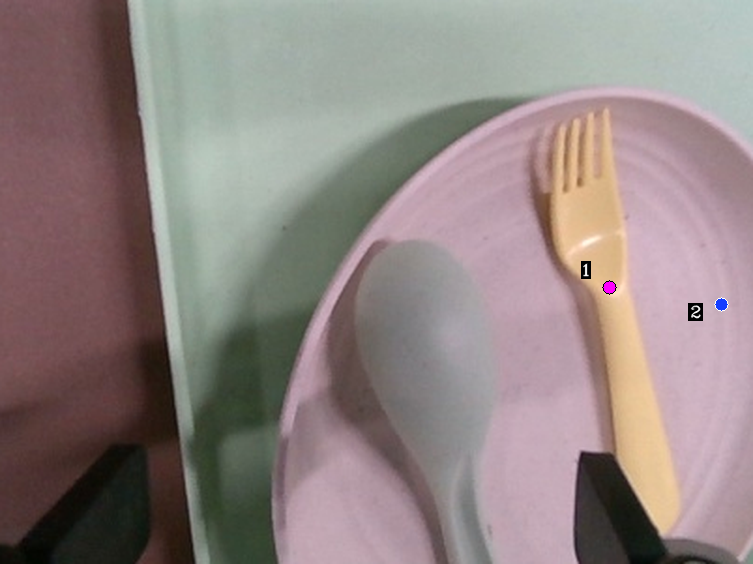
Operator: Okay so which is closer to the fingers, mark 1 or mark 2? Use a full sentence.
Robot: Checking mark 1 against mark 2, the one nearer my gripper is mark 1.
